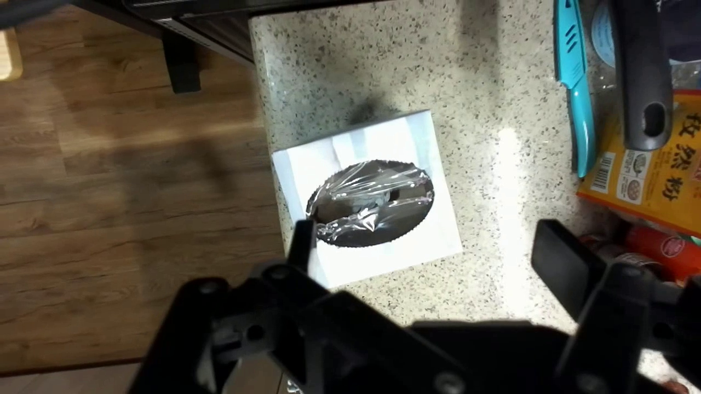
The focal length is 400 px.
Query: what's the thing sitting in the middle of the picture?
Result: a tissue box
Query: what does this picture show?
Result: a robot gripper above a speckled kitchen counter with a tissue box, a turquoise knife and some food packaging on it.
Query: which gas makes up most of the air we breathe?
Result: nitrogen
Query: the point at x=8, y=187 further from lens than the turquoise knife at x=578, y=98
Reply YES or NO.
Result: YES
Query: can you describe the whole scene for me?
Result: a black gripper reaches in from the bottom over a speckled stone counter, where a white tissue box with an oval plastic-lined opening sits near the edge. on the right are a turquoise knife, a black handle and some colourful packages. a wood-look floor is visible on the left.
